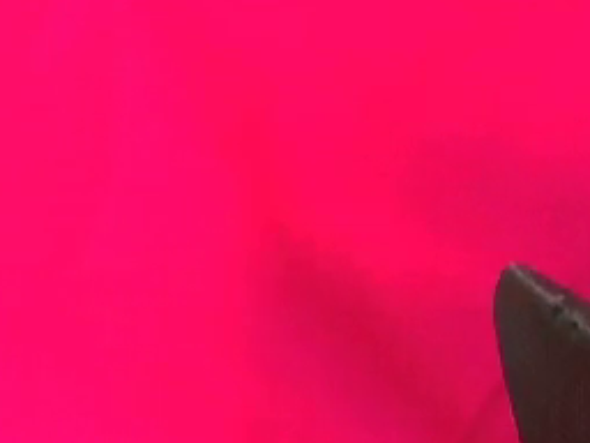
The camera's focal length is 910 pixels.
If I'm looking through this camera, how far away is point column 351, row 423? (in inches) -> 10.7
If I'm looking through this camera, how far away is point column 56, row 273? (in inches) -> 11.9
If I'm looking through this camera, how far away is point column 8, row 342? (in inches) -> 12.2
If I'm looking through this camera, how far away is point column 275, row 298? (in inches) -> 10.9
